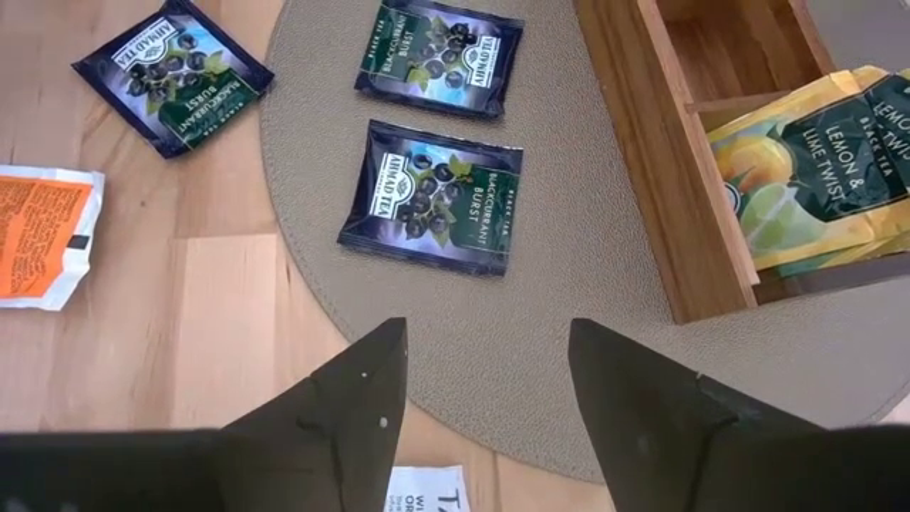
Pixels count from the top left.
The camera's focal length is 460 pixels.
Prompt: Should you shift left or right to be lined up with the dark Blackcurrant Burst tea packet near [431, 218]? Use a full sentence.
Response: Measured against the claw, the dark Blackcurrant Burst tea packet near [431, 218] lies left.

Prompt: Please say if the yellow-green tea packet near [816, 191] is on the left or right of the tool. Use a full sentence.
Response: Compared with the jaws, the yellow-green tea packet near [816, 191] is off to the right.

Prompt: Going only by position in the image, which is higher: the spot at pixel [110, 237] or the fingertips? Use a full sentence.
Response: In the image, the spot at pixel [110, 237] appears higher than the fingertips.

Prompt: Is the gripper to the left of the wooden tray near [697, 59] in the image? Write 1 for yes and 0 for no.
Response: 1

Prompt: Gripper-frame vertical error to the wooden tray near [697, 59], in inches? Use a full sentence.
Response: The up/down move of the end effector in its own frame that lines it up with the wooden tray near [697, 59] is 2.7 inches up.

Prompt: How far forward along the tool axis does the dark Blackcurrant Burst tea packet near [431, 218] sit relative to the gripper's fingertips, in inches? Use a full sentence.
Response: The approach depth from the fingertips to the dark Blackcurrant Burst tea packet near [431, 218] is about 4.3 inches.

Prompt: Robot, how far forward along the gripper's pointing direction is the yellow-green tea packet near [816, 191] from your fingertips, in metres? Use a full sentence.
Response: Only counting the approach direction, the yellow-green tea packet near [816, 191] is forward of the fingertip plane by 0.075 metres.

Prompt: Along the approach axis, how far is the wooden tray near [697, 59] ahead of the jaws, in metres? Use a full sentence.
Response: To be level with the wooden tray near [697, 59], the gripper must still advance 0.172 metres.

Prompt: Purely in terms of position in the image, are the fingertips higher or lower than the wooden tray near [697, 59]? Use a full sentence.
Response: The fingertips are lower in the image.

